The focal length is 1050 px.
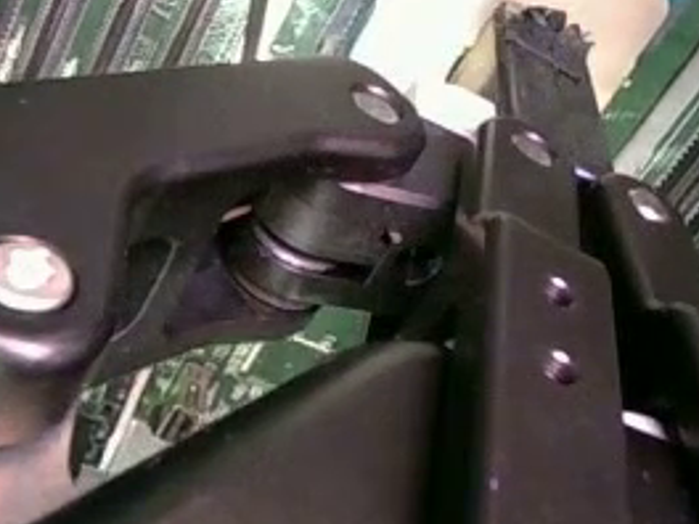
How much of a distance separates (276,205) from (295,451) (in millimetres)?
40

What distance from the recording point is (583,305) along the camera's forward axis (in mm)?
94

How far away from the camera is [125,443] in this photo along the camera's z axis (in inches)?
9.52

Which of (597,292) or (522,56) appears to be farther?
(522,56)

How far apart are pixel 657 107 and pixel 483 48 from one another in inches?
1.63

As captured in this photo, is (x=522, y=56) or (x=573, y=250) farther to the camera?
(x=522, y=56)

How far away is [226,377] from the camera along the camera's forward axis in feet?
0.763

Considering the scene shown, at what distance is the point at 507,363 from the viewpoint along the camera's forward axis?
0.081 metres

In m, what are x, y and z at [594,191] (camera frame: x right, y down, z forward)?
(0.030, -0.008, 0.125)

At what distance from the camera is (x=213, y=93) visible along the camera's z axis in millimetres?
102

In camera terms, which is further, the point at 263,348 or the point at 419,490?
the point at 263,348

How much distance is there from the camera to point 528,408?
0.077 meters

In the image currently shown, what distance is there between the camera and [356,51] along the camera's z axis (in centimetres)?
17.4

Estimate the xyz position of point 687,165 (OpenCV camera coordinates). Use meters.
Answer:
(0.063, -0.018, 0.189)

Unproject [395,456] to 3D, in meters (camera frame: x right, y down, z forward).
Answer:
(0.004, 0.014, 0.078)

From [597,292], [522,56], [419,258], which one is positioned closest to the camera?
[597,292]

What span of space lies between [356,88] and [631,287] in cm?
3.7

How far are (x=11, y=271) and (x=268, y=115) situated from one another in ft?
0.120

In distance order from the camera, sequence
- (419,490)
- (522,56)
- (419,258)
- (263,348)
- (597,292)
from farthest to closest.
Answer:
(263,348) > (522,56) > (419,258) > (597,292) > (419,490)

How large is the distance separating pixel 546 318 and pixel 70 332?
0.128 ft

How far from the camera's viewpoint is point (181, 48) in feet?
0.597

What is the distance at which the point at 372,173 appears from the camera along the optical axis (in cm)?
11.0

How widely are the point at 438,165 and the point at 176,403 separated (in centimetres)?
13.0
